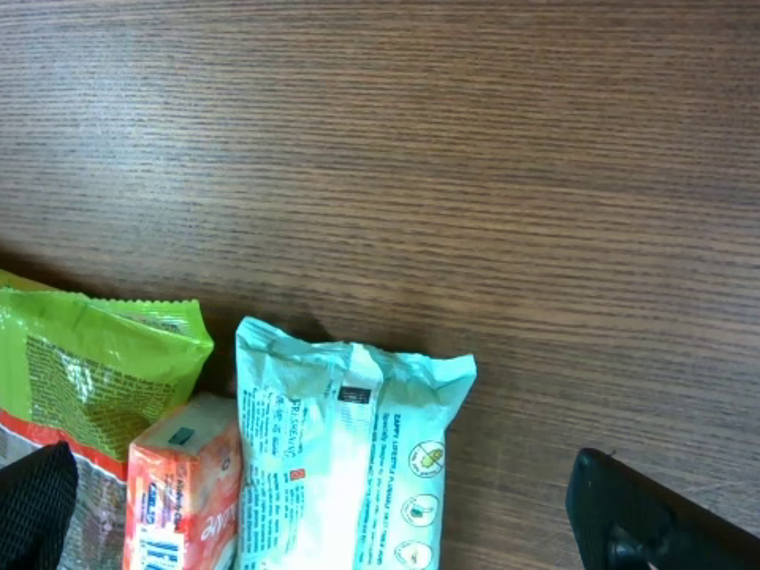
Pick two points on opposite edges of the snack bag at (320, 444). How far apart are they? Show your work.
Physical span ≈ 6.7 cm
Opposite edges: (243, 444), (444, 444)
Span in the image = 444 − 243 = 201 px
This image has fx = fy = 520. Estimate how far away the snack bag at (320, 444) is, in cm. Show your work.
Depth = focal length × physical span / span in the image = 520 × 6.7 / 201 = 17.3 cm
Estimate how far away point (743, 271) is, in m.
0.16
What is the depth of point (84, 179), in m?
0.21
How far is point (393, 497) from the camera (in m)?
0.16
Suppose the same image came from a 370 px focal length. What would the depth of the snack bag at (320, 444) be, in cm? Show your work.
Depth = focal length × physical span / span in the image = 370 × 6.7 / 201 = 12.3 cm
